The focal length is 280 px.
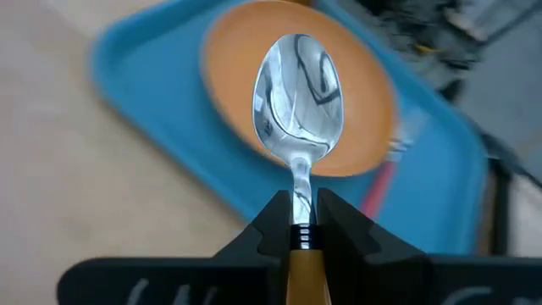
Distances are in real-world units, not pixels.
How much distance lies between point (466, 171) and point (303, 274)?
41.3 centimetres

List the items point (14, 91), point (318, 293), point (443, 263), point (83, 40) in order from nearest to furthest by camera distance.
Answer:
point (443, 263)
point (318, 293)
point (14, 91)
point (83, 40)

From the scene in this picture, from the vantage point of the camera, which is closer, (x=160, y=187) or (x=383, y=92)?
(x=160, y=187)

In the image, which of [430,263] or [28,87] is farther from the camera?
[28,87]

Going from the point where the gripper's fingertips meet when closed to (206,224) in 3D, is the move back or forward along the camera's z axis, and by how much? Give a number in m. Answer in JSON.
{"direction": "forward", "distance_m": 0.130}

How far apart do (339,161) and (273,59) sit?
0.182 meters

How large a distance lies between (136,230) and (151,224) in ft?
0.037

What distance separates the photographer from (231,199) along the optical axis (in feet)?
0.771

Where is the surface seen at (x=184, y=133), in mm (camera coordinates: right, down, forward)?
(-83, -19, 262)

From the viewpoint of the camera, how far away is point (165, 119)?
260 mm

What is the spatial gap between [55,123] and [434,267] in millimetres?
277

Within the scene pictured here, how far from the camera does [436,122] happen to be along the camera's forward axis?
42.9cm

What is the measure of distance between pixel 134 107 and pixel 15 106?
0.295 feet

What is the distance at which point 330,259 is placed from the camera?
77 millimetres

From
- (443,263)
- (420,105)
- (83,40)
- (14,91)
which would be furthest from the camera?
(420,105)

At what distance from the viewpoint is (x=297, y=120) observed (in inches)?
4.50

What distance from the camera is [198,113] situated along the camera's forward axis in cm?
27.6

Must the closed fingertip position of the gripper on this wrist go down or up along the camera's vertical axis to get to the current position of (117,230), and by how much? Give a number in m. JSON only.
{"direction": "down", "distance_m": 0.042}

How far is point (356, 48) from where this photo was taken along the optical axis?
1.240 ft

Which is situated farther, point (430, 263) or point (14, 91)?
point (14, 91)

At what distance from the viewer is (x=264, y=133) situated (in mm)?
117

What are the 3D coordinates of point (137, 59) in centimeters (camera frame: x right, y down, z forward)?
(-13.4, -9.4, 27.3)

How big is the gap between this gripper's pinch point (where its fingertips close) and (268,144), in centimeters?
2.6

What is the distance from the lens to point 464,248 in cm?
31.9

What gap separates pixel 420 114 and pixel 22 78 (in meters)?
0.482

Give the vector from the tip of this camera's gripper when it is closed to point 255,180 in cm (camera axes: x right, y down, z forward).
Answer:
(-2.6, 0.9, 16.3)

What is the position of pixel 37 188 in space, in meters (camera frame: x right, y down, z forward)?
(-0.174, 0.026, 0.202)
